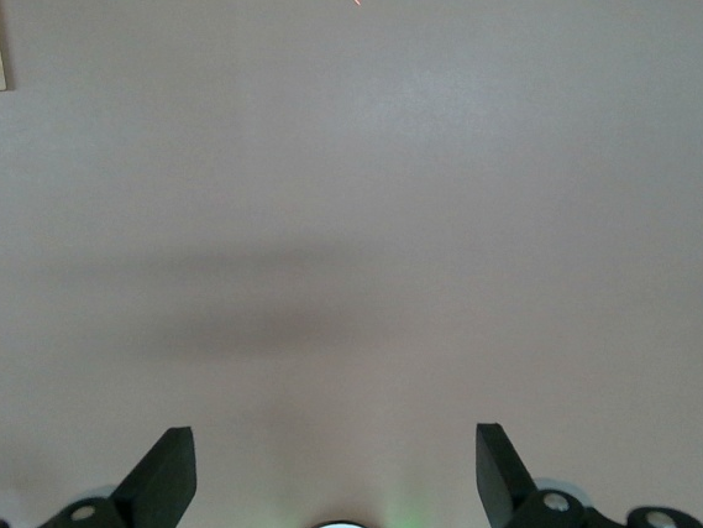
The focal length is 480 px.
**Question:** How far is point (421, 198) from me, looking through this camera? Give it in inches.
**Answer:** 23.3 in

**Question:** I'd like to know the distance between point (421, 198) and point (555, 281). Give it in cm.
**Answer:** 20.6 cm

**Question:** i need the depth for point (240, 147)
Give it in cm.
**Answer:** 58.1 cm

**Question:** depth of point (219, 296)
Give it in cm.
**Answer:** 62.0 cm

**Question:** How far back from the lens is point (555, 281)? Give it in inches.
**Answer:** 24.0 in

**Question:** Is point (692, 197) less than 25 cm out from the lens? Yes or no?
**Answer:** no

